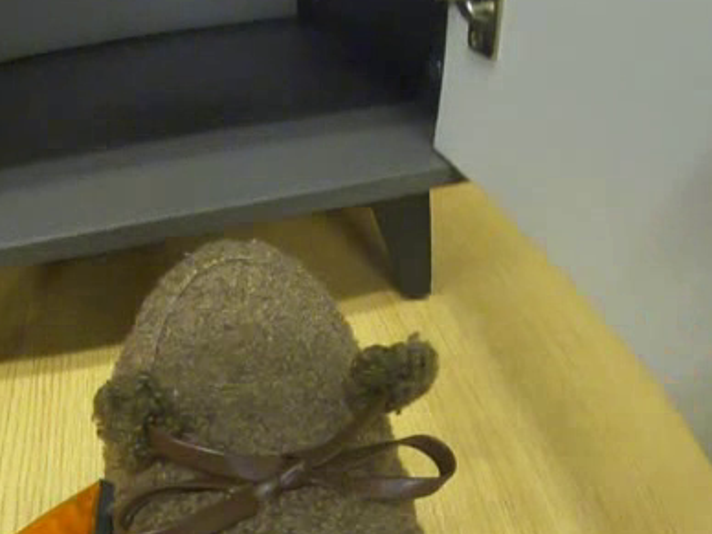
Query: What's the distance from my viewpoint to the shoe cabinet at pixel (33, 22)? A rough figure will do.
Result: Around 40 cm.
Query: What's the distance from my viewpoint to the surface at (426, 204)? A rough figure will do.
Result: Around 36 cm.
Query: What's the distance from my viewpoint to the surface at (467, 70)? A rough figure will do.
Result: Around 28 cm.
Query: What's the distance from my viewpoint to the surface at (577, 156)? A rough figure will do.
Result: Around 22 cm.
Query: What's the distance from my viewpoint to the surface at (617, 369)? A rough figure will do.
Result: Around 37 cm.
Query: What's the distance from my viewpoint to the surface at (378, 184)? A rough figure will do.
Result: Around 30 cm.
